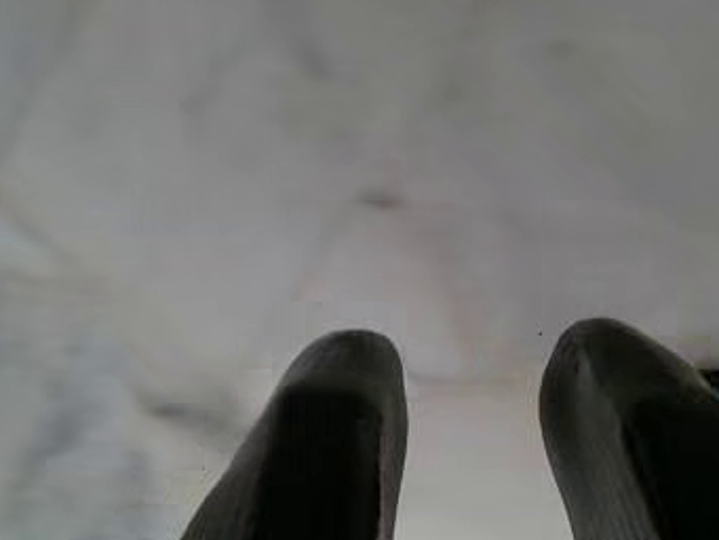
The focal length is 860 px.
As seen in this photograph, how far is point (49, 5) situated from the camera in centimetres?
84.4

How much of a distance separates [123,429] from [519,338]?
1.217ft

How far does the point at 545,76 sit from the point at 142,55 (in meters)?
0.370

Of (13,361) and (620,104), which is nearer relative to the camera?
(620,104)

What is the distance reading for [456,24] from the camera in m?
0.767

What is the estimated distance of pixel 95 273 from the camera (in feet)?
2.670

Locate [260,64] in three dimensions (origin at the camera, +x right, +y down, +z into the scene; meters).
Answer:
(-0.089, -0.186, 0.794)

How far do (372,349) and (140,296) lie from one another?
73.0cm

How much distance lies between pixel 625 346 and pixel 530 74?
0.701m

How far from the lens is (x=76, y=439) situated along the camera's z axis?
0.806m

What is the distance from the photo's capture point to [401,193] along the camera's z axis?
74.6 cm

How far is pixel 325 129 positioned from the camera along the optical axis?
2.538 feet

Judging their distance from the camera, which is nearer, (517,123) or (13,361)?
(517,123)

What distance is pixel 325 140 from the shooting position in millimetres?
772

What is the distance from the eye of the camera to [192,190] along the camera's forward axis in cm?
79.7

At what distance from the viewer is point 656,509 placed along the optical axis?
61mm

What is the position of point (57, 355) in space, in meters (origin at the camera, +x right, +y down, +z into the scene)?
(-0.279, 0.080, 0.818)

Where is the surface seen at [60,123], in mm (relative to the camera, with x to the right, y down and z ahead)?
(-280, -137, 834)

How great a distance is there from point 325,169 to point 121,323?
0.236 m

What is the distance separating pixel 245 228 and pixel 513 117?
0.255 m
